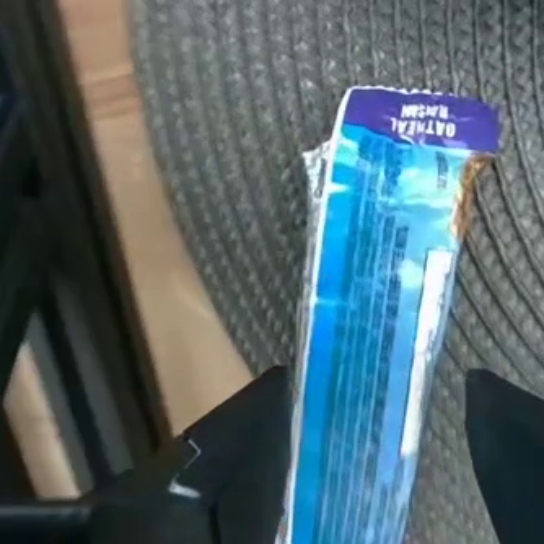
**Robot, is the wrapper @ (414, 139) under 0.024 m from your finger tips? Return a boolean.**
false

